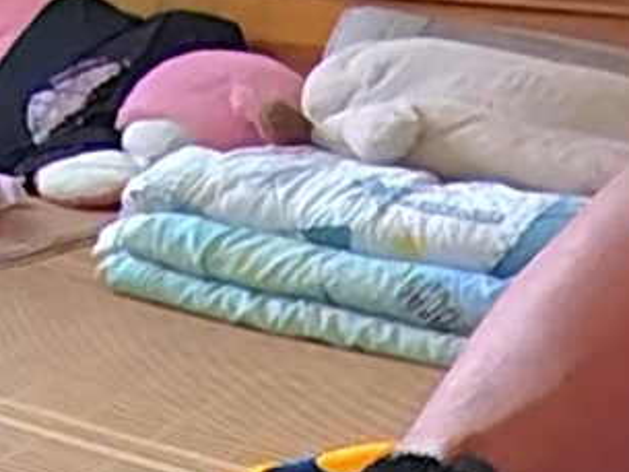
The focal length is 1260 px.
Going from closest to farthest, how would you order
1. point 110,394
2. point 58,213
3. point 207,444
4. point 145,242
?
point 207,444
point 110,394
point 145,242
point 58,213

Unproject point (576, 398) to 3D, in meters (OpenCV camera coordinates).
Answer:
(0.071, 0.044, 0.346)

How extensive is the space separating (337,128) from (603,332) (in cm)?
96.8

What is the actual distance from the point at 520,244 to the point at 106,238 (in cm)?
39.3

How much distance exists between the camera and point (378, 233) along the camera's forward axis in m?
1.100

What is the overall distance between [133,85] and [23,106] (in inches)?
5.87

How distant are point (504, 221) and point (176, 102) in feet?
2.134

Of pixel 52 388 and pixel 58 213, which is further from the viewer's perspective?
pixel 58 213

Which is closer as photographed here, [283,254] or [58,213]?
[283,254]

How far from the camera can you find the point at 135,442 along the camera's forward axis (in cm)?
83.7

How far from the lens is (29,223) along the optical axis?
138.5 centimetres

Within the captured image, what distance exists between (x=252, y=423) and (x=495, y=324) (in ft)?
1.754

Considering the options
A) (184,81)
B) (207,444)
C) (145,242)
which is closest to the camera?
(207,444)

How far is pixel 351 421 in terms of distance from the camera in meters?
0.925

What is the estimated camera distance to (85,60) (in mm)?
1692

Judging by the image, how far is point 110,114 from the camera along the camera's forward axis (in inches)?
63.44

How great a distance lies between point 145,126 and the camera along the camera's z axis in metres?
1.568

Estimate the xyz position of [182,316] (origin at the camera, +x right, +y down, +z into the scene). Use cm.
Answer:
(-11.7, 7.1, 111.6)

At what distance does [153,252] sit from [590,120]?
1.516 ft

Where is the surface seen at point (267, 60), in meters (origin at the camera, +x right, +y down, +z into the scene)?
(-0.064, -0.236, 1.686)

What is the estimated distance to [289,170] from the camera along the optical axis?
118.4 cm

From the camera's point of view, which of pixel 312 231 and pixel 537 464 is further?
pixel 312 231

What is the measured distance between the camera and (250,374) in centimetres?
101.0
